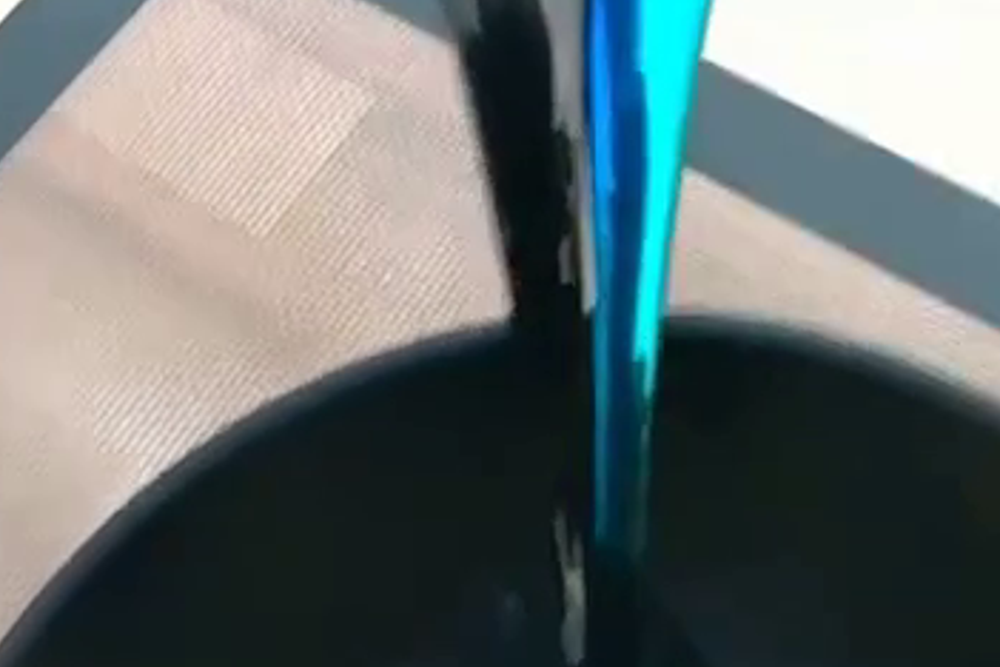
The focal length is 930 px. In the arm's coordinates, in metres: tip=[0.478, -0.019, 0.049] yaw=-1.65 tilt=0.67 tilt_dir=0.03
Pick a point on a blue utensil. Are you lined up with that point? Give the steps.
Blue utensil: at (611, 357)
Going straight down, the gripper lands at: (587, 603)
Error right in the image ≈ 0.002 m
Error up in the image ≈ 0.023 m
Image right, in the arm's axes = (cos(yaw), sin(yaw)) = (cos(-1.65), sin(-1.65)) = (-0.079, -0.997)
Image up, in the arm's axes = (-sin(yaw), cos(yaw)) = (0.997, -0.079)
Move = error right * image right + error up * image up = 0.002 * (-0.079, -0.997) + 0.023 * (0.997, -0.079) = (0.023, -0.004) m
Target = tip + move = (0.478, -0.019) + (0.023, -0.004) = (0.501, -0.023) m
Distance to move = sqrt(0.023^2 + (-0.004)^2) = 0.023 m
Lined up (within 0.02 m)? 0.023 >= 0.02, so no
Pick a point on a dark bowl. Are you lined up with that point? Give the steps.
Dark bowl: at (106, 639)
Going straight down, the gripper lands at: (587, 603)
Error right in the image ≈ -0.054 m
Error up in the image ≈ -0.005 m
Image right, in the arm's axes = (cos(yaw), sin(yaw)) = (cos(-1.65), sin(-1.65)) = (-0.079, -0.997)
Image up, in the arm's axes = (-sin(yaw), cos(yaw)) = (0.997, -0.079)
Move = error right * image right + error up * image up = -0.054 * (-0.079, -0.997) + (-0.005) * (0.997, -0.079) = (-0.001, 0.054) m
Target = tip + move = (0.478, -0.019) + (-0.001, 0.054) = (0.477, 0.035) m
Distance to move = sqrt((-0.001)^2 + 0.054^2) = 0.054 m
Lined up (within 0.02 m)? 0.054 >= 0.02, so no
